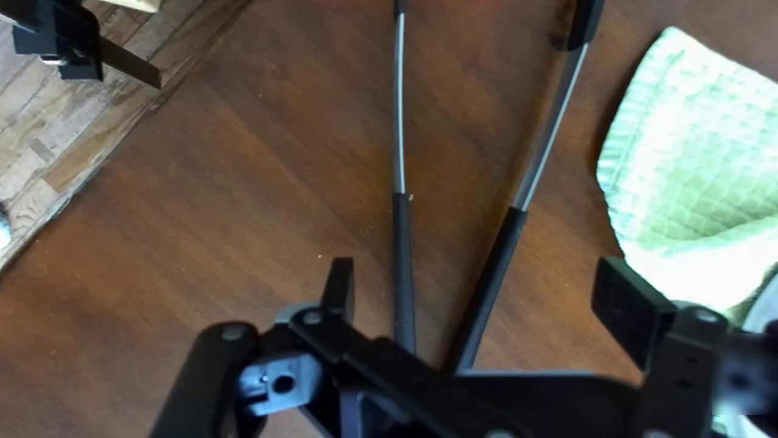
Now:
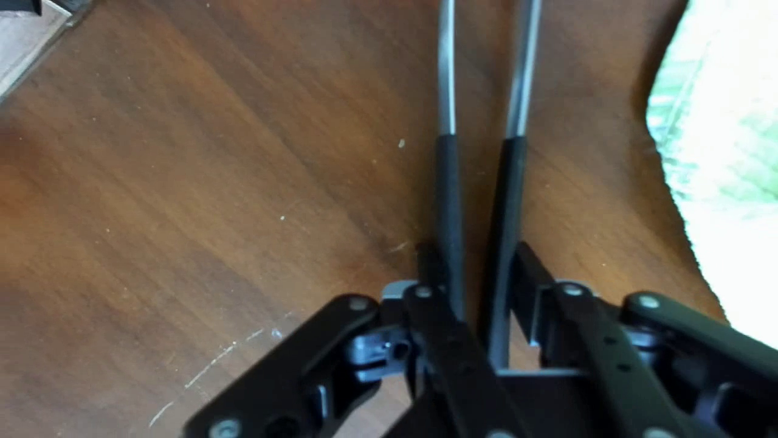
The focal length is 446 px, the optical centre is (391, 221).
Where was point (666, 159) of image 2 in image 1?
[610, 208]
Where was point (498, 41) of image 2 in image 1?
[483, 119]
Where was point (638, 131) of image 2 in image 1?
[590, 183]
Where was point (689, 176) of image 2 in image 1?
[627, 222]
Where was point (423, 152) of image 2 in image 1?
[427, 203]
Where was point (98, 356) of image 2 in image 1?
[178, 366]
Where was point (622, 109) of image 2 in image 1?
[579, 167]
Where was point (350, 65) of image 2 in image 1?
[370, 139]
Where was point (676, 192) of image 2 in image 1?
[617, 232]
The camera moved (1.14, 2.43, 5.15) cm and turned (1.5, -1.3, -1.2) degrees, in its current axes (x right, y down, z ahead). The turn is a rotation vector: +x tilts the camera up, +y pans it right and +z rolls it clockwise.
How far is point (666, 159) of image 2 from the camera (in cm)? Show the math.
Same point in image 1: (610, 208)
Lens distortion: small
Without the rotation = (610, 208) rotated by (-1.5, 1.3, 1.2) degrees = (623, 224)
Disparity in y = 224 - 159 = 65 px
Pixels from centre = 224 - 221 = 3 px
Depth = (focal length * move down - pixels from centre * move ahead) / disparity = (446 * 2.43 - 3 * 5.15) / 65 = (1083.78 - 15.45) / 65 = 1068.33 / 65 = 16.4 cm
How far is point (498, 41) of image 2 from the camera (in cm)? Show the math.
Same point in image 1: (483, 119)
Lens distortion: small
Without the rotation = (483, 119) rotated by (-1.5, 1.3, 1.2) degrees = (495, 133)
Disparity in y = 133 - 41 = 92 px
Pixels from centre = 133 - 221 = -88 px
Depth = (focal length * move down - pixels from centre * move ahead) / disparity = (446 * 2.43 - (-88) * 5.15) / 92 = (1083.78 - (-453.2)) / 92 = 1536.98 / 92 = 16.7 cm
